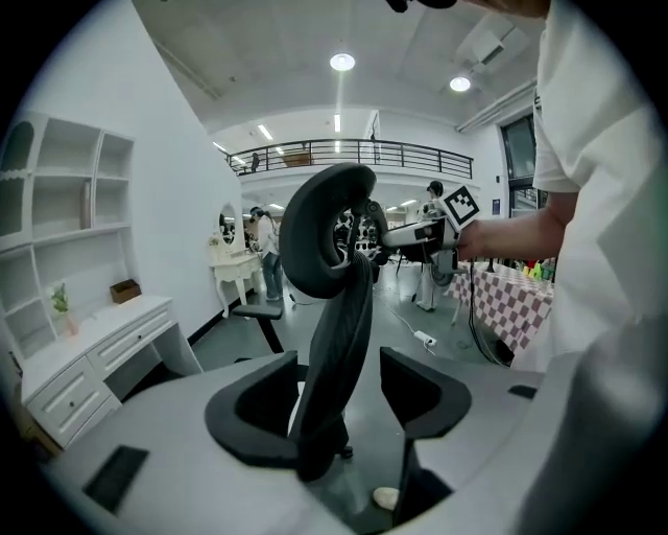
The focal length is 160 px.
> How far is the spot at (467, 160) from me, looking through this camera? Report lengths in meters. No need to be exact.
~3.75 meters.
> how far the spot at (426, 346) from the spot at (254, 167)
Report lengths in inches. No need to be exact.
~251 inches.
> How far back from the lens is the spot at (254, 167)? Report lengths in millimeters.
~4457 millimeters.
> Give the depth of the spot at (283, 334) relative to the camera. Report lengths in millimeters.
~1652 millimeters.
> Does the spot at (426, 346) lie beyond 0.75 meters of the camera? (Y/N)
Y.
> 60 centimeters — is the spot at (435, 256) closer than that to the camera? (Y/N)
Y.
